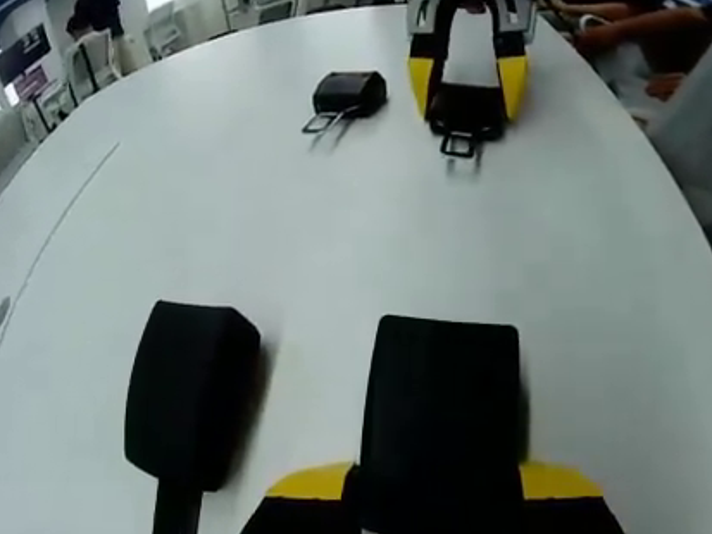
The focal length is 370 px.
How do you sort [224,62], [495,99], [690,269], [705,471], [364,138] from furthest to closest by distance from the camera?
[224,62]
[364,138]
[495,99]
[690,269]
[705,471]

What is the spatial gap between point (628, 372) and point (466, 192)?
13.1cm

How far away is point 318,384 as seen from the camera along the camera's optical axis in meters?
0.146

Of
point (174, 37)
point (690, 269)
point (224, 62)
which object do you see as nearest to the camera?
point (690, 269)

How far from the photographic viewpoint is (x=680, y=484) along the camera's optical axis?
8.2 centimetres

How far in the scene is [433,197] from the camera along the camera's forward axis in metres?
0.201

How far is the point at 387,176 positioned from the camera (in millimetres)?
220

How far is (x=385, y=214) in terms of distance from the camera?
199 mm

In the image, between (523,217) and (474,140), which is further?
(474,140)

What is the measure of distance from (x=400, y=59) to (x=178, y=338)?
35.1 cm

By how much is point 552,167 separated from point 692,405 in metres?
0.165

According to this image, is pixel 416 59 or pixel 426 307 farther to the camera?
pixel 416 59

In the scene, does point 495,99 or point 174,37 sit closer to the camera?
point 495,99

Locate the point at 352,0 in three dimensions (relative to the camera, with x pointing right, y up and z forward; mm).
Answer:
(-127, 1850, 2059)

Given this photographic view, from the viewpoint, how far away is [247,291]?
0.184 m

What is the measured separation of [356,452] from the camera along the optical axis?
0.125m

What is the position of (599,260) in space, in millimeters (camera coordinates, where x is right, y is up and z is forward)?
(121, 5, 155)

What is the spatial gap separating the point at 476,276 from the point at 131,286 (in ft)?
0.689

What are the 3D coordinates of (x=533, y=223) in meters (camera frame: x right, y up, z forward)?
(0.094, 0.025, 0.177)

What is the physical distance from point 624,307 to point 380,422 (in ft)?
0.418

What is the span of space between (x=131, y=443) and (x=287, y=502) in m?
0.084

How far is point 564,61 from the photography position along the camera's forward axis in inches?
12.66

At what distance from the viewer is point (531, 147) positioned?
0.718 ft
